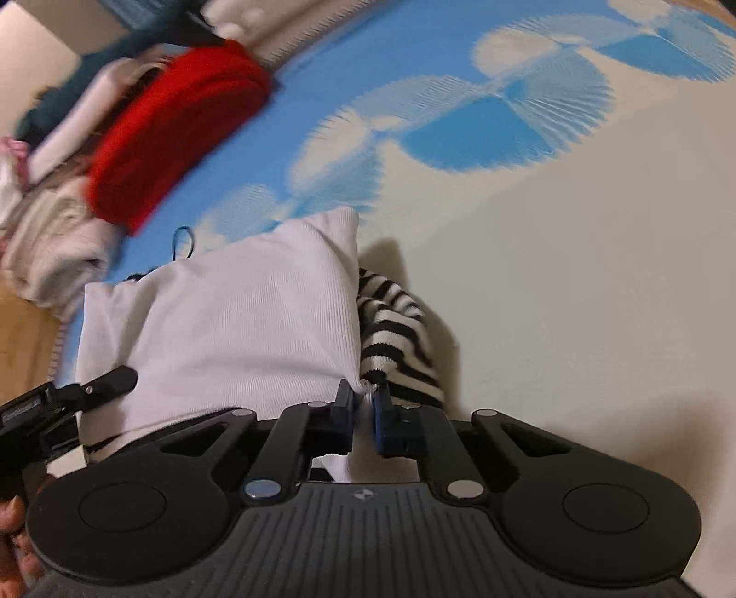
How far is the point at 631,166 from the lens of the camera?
0.667ft

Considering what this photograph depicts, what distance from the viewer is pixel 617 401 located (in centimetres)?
15.7

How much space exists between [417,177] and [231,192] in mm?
394

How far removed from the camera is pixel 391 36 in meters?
0.573

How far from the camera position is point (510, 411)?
0.630 ft

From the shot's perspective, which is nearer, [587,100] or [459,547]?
[459,547]

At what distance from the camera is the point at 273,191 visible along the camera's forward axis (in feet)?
1.573

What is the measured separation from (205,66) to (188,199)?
0.352 m

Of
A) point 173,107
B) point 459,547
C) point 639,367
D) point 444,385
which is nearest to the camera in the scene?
point 459,547

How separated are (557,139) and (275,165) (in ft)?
1.394

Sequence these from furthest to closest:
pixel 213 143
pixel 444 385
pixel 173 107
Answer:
pixel 213 143 → pixel 173 107 → pixel 444 385

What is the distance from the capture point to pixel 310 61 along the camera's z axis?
0.757 m

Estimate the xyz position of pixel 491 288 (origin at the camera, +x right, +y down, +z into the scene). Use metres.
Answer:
(0.090, -0.015, 0.235)

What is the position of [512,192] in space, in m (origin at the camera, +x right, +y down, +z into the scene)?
(0.124, -0.098, 0.259)

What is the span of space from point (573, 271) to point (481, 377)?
3.83 inches

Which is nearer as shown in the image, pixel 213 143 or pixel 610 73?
pixel 610 73

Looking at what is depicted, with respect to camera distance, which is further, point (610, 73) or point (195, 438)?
point (610, 73)

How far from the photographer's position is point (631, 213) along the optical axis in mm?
193

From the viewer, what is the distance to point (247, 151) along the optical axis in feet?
2.095

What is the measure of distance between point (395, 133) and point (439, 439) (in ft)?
1.293

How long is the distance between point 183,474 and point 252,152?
0.686 metres

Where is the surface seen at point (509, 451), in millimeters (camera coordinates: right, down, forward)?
(33, 32, 68)

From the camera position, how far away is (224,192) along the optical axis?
0.592 m
